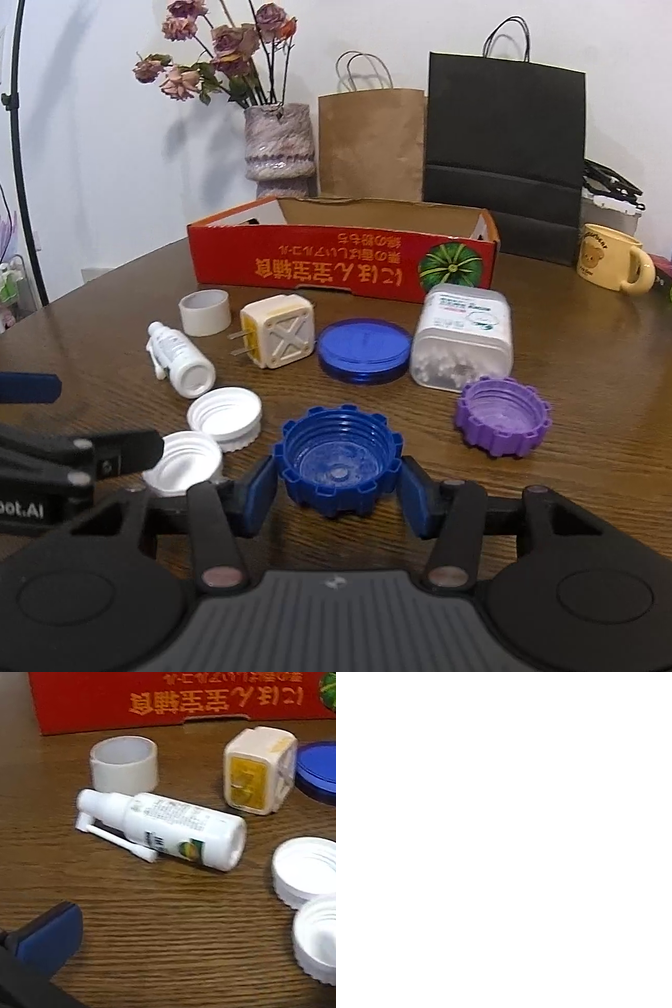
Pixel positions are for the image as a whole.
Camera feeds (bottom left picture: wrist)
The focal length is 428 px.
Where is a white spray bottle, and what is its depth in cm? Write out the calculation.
Position in the image: (171, 829)
Edge pixels: (153, 851), (167, 798)
Span in the image = sqrt((167 - 153)**2 + (851 - 798)**2) = 55 px
Real span ~ 2.8 cm
Depth = focal length * real span / span in the image = 428 * 2.8 / 55 = 21.8 cm
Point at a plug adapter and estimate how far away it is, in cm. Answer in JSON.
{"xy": [259, 771], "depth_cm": 24.3}
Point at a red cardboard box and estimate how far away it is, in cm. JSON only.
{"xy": [205, 694], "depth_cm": 36.4}
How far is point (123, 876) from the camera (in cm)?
21.4
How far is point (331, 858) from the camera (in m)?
0.203
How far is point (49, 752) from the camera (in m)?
0.337
